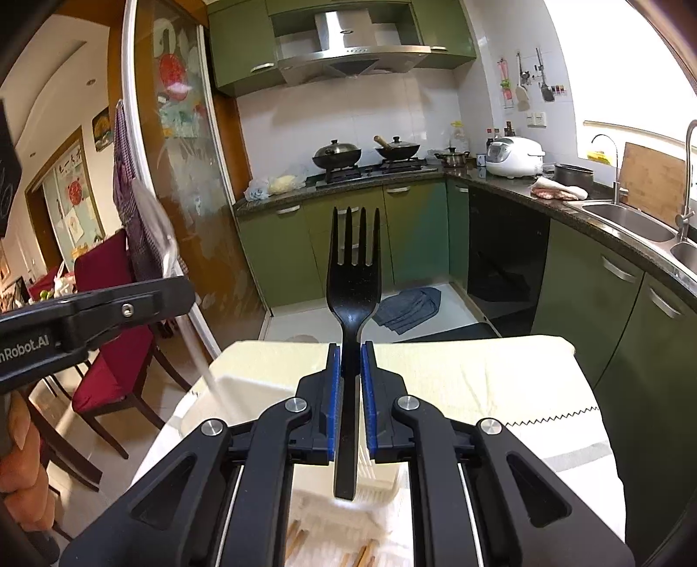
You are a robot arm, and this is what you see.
which nearer the point at x=393, y=319 vs the point at x=534, y=282 = the point at x=534, y=282
which nearer the point at x=540, y=378 vs the point at x=442, y=457 = the point at x=442, y=457
which nearer the point at x=143, y=404 vs the point at x=442, y=229 = the point at x=143, y=404
distance from camera to the point at x=127, y=230 = 86 cm
range the point at x=442, y=229 to the point at x=127, y=230 = 174 cm
straight-line distance the point at x=393, y=319 to the point at x=540, y=378 = 135 cm
